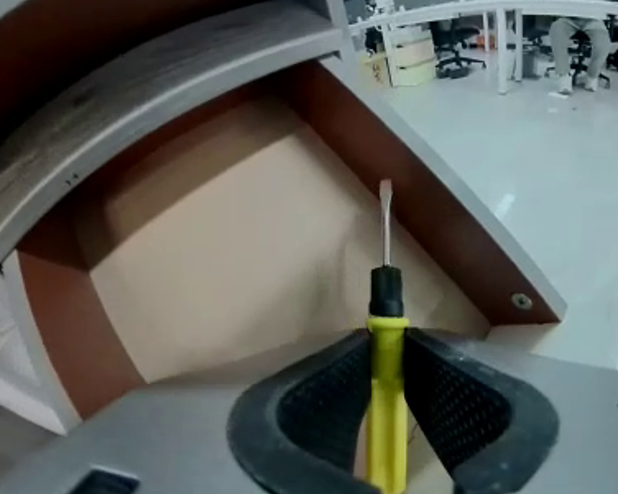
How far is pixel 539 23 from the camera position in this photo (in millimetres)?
998

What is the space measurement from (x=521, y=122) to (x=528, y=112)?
0.454 ft

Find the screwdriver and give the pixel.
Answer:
(387, 424)

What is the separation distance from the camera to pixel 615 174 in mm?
378

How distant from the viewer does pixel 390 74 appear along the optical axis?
1.62 meters

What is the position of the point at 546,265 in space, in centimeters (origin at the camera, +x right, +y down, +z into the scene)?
(52.0, 5.9, 39.6)

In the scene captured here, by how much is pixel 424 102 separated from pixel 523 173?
0.93m

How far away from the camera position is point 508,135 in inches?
28.73

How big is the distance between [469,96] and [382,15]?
2.975ft

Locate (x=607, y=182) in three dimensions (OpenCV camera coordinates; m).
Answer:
(0.880, -0.173, 0.386)

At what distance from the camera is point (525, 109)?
0.80 meters

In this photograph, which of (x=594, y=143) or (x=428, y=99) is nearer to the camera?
(x=594, y=143)

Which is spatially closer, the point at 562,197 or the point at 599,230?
the point at 599,230

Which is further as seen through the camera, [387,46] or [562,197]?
[387,46]

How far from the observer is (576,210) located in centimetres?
41.2

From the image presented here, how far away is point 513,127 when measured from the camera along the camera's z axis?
2.456 ft

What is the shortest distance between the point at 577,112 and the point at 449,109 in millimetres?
689

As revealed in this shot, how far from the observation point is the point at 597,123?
1.715 ft

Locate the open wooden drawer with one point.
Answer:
(212, 228)
